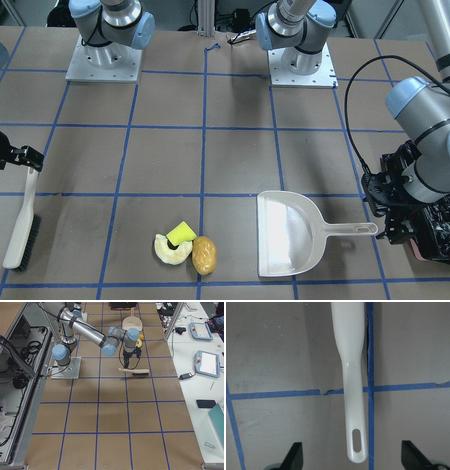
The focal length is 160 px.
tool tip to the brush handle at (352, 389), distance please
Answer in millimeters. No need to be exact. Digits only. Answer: 63
